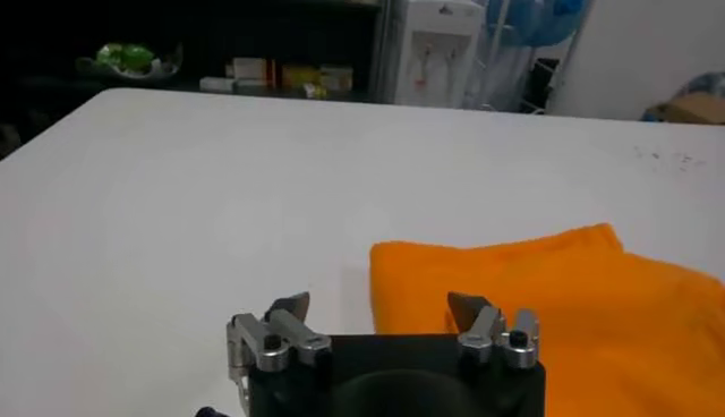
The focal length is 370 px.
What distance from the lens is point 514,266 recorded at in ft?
1.045

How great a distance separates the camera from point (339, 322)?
0.890 ft

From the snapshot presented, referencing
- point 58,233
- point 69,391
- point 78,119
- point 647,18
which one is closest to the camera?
point 69,391

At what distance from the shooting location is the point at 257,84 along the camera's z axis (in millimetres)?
1653

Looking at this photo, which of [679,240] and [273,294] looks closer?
[273,294]

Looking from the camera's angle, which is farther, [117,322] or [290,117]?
[290,117]

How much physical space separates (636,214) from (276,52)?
1.613m

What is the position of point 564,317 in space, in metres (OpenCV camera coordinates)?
(0.153, 0.082, 0.283)

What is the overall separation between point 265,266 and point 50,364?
0.476ft

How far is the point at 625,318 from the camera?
278mm

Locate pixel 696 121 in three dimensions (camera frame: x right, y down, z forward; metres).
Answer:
(1.731, -0.459, 1.923)

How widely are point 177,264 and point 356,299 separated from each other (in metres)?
0.147

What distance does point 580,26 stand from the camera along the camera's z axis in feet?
4.747

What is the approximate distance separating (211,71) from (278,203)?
1585mm

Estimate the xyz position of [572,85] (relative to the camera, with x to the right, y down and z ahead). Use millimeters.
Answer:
(1137, -678, 2016)

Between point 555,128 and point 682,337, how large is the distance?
0.442m

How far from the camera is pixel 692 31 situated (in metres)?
1.920

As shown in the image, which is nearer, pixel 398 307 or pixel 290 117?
pixel 398 307

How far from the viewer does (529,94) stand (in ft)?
6.206

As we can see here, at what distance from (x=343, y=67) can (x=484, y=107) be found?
30.31 inches

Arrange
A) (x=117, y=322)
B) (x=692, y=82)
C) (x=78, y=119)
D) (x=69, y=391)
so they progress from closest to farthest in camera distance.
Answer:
(x=69, y=391) → (x=117, y=322) → (x=78, y=119) → (x=692, y=82)

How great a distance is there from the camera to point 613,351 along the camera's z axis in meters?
0.259

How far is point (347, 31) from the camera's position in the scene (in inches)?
65.97
